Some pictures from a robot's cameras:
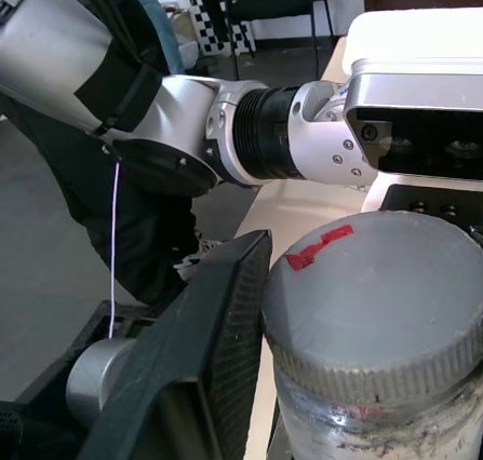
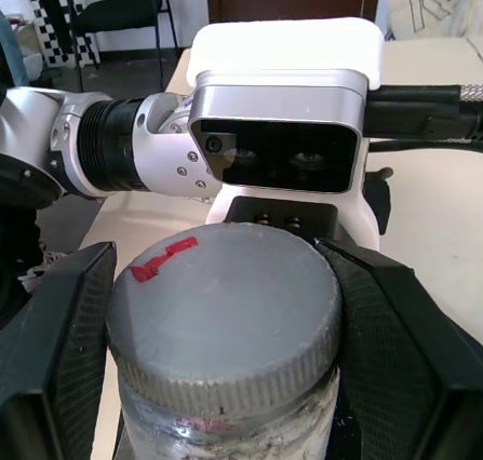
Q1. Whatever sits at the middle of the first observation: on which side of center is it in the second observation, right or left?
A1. left

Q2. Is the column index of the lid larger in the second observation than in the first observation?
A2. no

